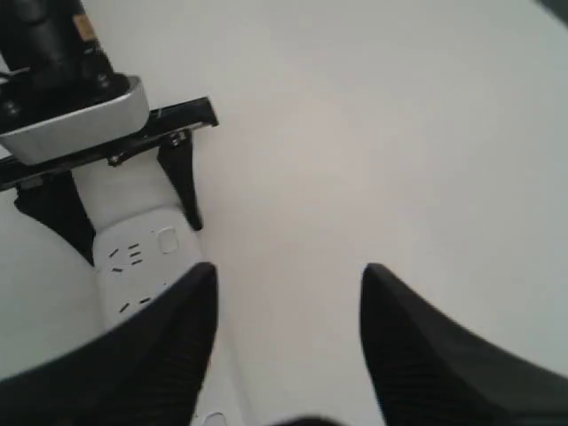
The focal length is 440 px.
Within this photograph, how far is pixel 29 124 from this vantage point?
8.15 inches

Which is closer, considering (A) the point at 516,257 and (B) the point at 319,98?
(A) the point at 516,257

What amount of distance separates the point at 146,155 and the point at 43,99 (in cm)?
16.2

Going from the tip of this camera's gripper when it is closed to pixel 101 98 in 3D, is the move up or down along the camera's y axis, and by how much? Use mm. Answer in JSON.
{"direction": "up", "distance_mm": 80}

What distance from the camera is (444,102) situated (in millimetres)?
373

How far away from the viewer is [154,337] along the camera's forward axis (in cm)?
7.8

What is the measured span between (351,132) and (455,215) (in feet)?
0.35

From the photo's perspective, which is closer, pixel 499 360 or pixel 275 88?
pixel 499 360

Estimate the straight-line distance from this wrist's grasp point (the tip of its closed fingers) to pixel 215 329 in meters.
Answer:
0.02

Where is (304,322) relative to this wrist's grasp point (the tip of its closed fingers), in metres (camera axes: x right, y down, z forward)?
(0.013, 0.053, 0.176)

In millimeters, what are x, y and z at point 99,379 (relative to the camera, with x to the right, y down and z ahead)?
(-26, 26, 62)

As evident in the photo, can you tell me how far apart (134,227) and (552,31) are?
1.311 feet

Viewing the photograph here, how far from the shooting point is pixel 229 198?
13.78 inches

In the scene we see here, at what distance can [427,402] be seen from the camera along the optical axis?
0.07 meters

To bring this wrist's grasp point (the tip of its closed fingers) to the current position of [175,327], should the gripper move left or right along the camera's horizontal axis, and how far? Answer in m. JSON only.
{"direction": "left", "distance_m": 0.022}

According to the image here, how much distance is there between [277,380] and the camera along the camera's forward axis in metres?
0.28

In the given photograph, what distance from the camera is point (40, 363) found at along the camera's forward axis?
0.996 feet

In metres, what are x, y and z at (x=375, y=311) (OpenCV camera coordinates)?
(0.022, 0.028, 0.106)

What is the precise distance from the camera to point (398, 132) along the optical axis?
1.191 feet

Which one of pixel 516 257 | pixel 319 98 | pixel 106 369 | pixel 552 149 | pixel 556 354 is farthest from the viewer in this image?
pixel 319 98

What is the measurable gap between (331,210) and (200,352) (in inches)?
9.43

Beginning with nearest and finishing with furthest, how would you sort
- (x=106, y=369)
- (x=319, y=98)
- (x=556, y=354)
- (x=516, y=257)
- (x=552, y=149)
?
(x=106, y=369) < (x=556, y=354) < (x=516, y=257) < (x=552, y=149) < (x=319, y=98)

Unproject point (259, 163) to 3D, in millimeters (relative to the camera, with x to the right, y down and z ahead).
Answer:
(-19, -26, 364)

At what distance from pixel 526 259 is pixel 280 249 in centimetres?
17.0

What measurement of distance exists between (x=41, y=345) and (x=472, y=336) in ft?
1.04

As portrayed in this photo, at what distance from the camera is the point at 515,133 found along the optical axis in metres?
0.35

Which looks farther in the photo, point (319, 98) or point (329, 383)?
point (319, 98)
